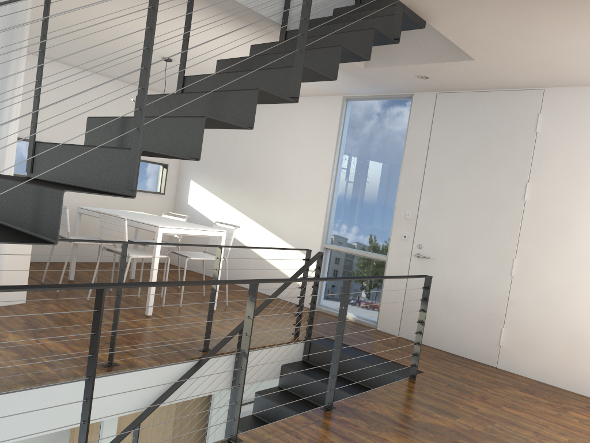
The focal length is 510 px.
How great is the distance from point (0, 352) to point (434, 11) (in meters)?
3.05

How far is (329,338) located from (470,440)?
5.72ft

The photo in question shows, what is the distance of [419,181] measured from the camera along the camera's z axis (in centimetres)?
455

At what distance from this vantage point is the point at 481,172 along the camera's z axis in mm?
4185

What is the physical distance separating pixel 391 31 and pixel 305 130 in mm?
2681

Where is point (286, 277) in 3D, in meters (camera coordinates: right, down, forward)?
(-0.09, 0.46, 5.53)

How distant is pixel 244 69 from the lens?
2.86 m

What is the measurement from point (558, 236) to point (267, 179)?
310 centimetres

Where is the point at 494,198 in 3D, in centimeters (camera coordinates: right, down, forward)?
(160, -29, 411)

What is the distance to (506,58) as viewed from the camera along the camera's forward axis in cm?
338

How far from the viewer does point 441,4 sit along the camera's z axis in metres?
2.69

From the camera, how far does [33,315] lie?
143 inches

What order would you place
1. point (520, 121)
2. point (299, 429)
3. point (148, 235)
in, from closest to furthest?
point (299, 429), point (520, 121), point (148, 235)

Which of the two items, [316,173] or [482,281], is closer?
[482,281]

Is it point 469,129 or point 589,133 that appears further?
point 469,129

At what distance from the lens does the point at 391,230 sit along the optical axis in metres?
4.74

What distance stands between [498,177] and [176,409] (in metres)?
3.26

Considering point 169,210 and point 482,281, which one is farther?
point 169,210

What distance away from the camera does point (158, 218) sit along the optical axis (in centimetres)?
478

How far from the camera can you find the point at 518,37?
117 inches

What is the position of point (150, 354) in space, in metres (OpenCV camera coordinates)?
(-0.90, 0.74, 3.18)

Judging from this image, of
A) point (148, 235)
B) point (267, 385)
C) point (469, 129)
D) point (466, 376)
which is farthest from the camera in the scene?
point (148, 235)

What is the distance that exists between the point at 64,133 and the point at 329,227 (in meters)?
3.15
